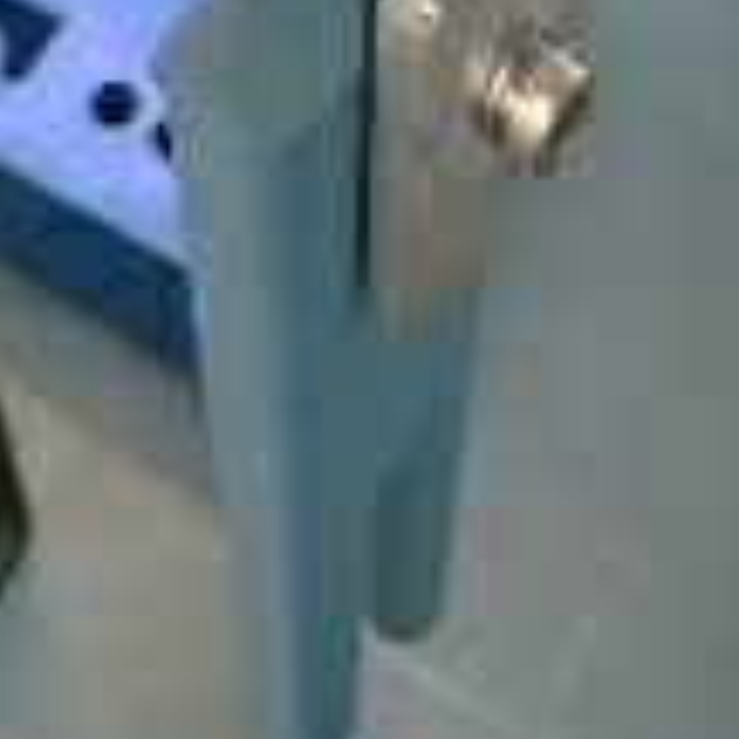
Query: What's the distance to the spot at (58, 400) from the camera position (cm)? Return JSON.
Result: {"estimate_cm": 38.9}
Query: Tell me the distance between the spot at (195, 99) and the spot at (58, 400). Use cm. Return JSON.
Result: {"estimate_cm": 27.9}
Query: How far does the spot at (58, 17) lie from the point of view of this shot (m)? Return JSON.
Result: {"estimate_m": 0.405}
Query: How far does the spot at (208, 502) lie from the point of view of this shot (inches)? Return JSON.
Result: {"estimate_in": 14.8}
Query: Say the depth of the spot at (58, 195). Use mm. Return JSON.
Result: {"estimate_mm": 367}
